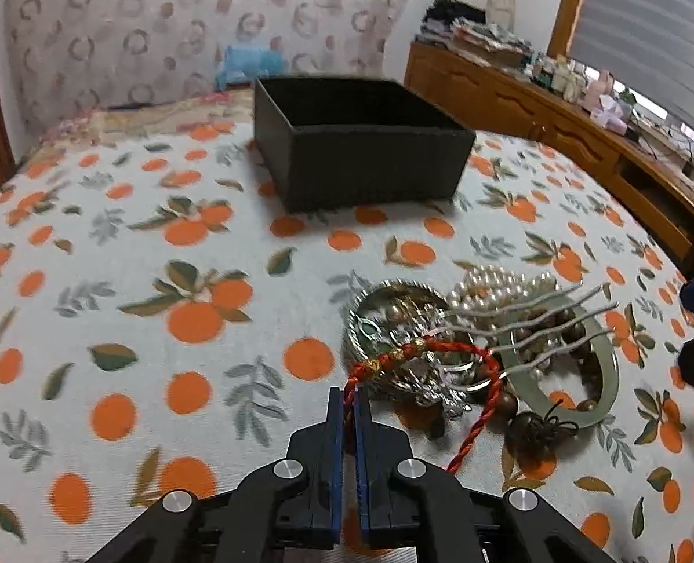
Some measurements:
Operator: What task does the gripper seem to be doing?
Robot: Picking up jewelry, perhaps to sort or put away
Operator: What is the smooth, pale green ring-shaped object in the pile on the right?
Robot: It looks like a bangle bracelet.
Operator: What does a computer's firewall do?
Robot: It monitors network traffic and blocks connections that break its security rules.
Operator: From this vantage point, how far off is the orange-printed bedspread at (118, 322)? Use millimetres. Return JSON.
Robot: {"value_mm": 144}
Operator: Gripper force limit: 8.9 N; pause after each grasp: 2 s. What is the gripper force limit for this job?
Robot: 8.9 N
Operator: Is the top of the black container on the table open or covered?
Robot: The top of the black container is open.
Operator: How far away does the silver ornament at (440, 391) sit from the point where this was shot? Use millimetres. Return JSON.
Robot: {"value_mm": 126}
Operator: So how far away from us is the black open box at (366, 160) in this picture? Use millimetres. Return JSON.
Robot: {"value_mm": 203}
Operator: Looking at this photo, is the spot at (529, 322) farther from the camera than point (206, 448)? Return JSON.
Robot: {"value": true}
